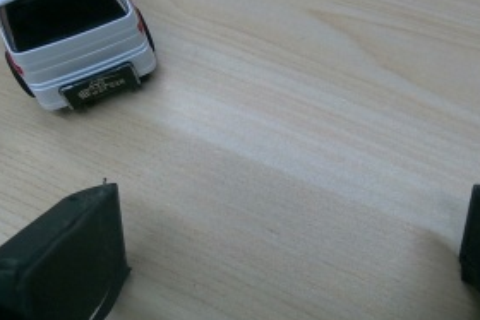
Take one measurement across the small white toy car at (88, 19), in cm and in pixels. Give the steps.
Physical span ≈ 3.6 cm
Edge pixels: (6, 46), (133, 5)
Span in pixels = √((133 − 6)² + (46 − 5)²) = 133 px
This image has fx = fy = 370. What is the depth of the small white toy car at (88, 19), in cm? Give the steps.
Depth = focal length × physical span / span in pixels = 370 × 3.6 / 133 = 10.0 cm
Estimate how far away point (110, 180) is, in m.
0.110
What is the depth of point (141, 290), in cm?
9.5
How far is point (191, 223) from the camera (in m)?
0.103
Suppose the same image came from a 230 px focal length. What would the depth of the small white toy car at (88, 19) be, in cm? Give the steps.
Depth = focal length × physical span / span in pixels = 230 × 3.6 / 133 = 6.2 cm
